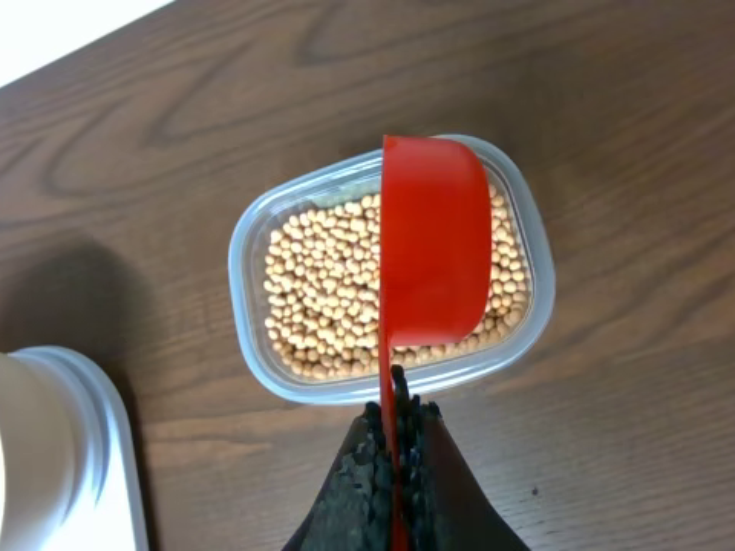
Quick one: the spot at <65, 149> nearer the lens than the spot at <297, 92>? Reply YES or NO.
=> NO.
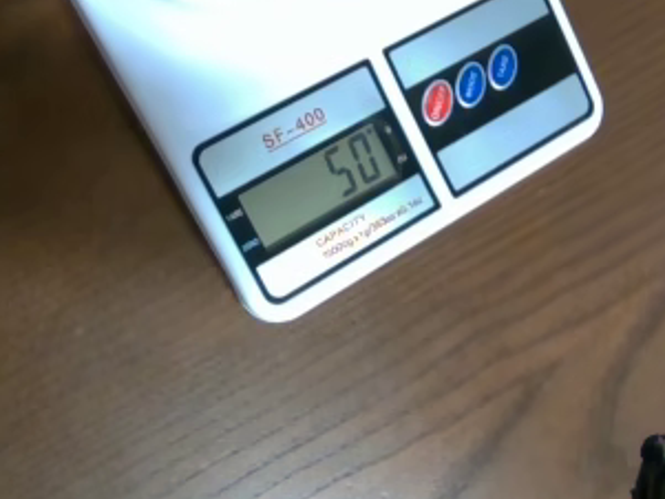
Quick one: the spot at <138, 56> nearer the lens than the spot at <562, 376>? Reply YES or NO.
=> YES.
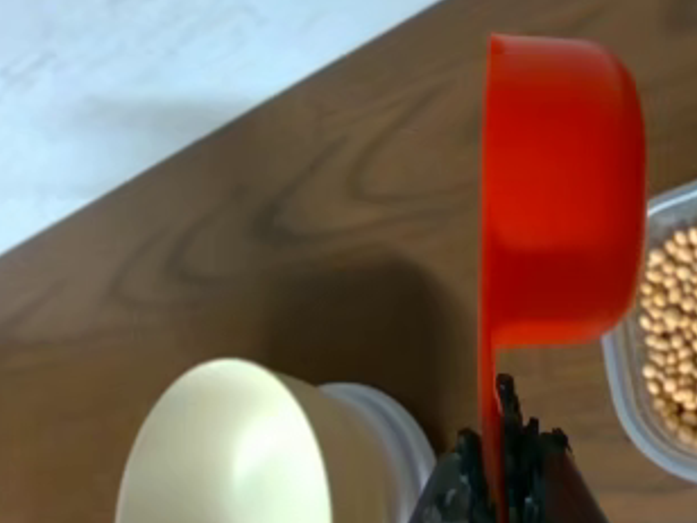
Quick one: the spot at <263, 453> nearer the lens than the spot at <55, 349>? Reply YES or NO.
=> YES.
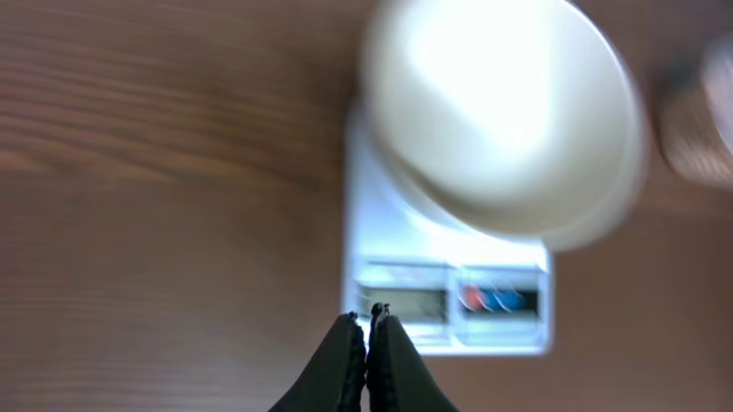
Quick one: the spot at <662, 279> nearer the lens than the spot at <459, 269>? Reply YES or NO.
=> NO.
